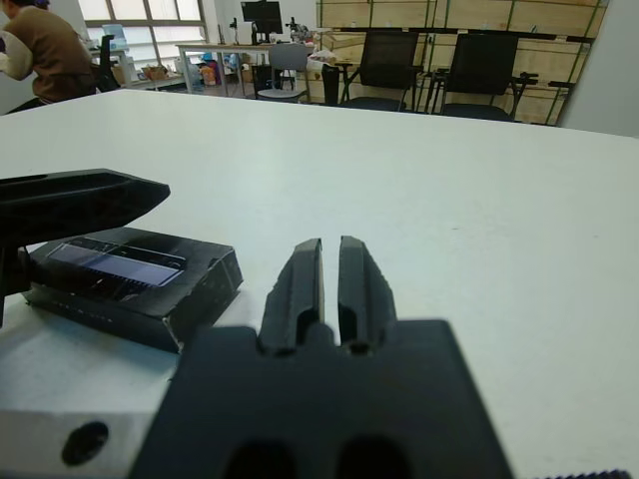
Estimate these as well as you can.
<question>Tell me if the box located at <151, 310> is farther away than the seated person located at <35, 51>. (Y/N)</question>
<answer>N.</answer>
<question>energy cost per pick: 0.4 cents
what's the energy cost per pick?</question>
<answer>0.4 cents</answer>
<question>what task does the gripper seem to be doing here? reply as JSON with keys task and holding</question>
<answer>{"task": "unclear, gripper is idle over a table", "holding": null}</answer>
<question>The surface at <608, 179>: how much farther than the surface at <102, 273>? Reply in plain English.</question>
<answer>Around 186 millimetres deeper.</answer>
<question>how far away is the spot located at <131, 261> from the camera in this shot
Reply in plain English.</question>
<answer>155 millimetres.</answer>
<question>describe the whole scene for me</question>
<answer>A dark two-finger gripper points out over a mostly empty white table, with a black box lying to its left. Behind the table are office chairs, a desk with a monitor and a wooden panelled backdrop. Someone in a brown top is at the upper left, near the windows.</answer>
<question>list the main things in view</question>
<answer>gripper, white table, black box, chairs, desk, monitor, person, windows</answer>
